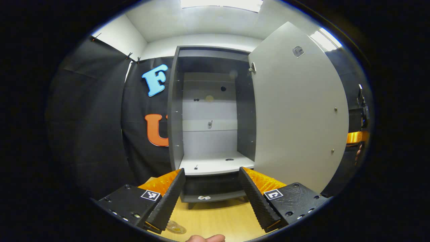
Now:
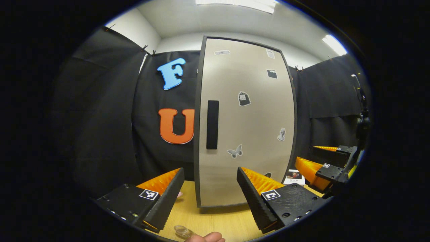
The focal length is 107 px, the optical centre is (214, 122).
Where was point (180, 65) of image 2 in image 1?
[163, 71]
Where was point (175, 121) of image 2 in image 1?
[160, 125]
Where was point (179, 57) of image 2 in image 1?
[162, 64]
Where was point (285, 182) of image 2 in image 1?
hidden
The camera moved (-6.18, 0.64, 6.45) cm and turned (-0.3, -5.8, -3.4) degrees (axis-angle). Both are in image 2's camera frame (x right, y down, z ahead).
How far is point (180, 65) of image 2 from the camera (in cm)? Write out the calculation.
Match in image 1: (163, 71)
Lens distortion: too large to triangulate
Depth by eye ≈ 76.7 cm
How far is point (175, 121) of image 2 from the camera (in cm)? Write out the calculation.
Match in image 1: (160, 125)
Lens distortion: too large to triangulate
Depth by eye ≈ 76.2 cm
